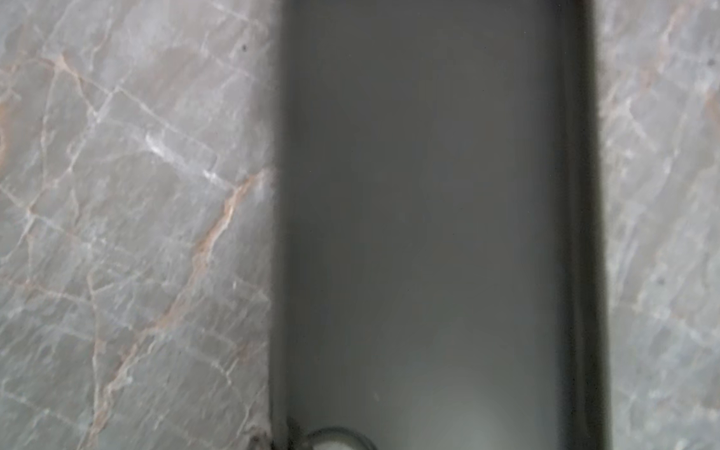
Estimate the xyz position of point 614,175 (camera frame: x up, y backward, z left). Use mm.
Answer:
(12, -119, -61)

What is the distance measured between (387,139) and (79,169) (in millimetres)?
75

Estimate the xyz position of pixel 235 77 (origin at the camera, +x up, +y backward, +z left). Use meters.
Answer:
(0.034, -0.100, 0.031)

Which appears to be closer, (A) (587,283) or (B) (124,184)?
(B) (124,184)

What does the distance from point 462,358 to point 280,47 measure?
8.3 centimetres

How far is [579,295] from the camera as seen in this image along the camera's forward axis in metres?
0.116

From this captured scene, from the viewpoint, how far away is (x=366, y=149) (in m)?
0.106

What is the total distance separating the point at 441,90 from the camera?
4.34 inches

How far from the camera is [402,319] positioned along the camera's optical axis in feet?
0.350

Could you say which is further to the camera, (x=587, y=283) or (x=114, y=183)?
(x=587, y=283)

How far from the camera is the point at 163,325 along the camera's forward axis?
0.312 feet

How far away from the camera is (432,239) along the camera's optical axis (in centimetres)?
10.9

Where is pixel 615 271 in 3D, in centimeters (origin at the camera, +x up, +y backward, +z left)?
(-1.0, -11.8, -6.1)

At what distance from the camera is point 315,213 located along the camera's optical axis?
0.103m

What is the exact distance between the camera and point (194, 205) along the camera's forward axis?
0.097m

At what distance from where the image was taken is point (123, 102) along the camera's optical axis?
0.308 ft

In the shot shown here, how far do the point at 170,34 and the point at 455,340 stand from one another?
0.098 m

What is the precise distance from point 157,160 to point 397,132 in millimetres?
59

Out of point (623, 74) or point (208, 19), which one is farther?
point (623, 74)

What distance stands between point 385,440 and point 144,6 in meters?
0.114

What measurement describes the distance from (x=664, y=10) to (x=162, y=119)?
0.129 m
